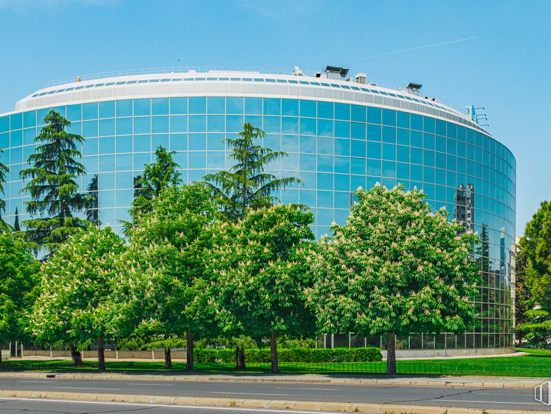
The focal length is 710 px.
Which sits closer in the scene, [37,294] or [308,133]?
[37,294]

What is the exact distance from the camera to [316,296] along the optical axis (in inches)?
1491

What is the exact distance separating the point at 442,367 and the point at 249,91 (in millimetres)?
30426

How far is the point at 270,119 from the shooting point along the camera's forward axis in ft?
204

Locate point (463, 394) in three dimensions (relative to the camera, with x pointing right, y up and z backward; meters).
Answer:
(6.94, -6.92, -26.31)

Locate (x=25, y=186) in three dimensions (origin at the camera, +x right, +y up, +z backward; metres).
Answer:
(-23.33, 1.94, -65.76)

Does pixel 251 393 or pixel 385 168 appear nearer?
pixel 251 393

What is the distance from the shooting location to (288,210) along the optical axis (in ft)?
132

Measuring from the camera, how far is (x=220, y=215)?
147 feet

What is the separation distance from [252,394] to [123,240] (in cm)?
2522

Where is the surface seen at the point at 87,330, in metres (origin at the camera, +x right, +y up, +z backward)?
(-11.35, -7.46, -42.58)

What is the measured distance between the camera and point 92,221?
204 feet

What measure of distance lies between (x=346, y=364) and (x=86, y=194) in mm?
25118

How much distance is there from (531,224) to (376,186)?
23522 millimetres

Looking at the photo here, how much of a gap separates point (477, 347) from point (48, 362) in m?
40.4

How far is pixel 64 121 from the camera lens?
54.6 metres

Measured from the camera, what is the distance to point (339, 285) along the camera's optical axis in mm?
37820

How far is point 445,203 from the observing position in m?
67.8

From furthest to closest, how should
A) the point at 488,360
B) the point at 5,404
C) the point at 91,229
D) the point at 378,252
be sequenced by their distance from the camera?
the point at 488,360
the point at 91,229
the point at 378,252
the point at 5,404

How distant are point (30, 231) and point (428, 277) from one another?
31.8 metres

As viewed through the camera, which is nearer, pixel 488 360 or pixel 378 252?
pixel 378 252

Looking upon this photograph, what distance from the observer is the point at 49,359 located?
63.0m

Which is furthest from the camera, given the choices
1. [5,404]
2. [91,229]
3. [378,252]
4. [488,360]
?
[488,360]
